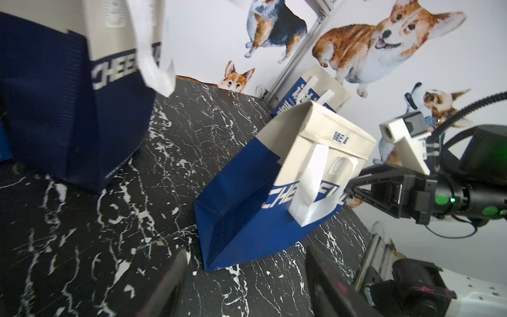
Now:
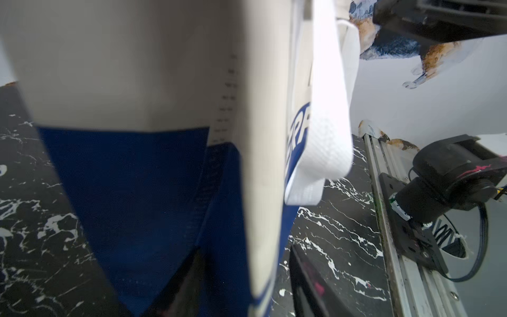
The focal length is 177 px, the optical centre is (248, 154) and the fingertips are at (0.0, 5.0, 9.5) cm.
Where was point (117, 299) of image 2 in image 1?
[193, 205]
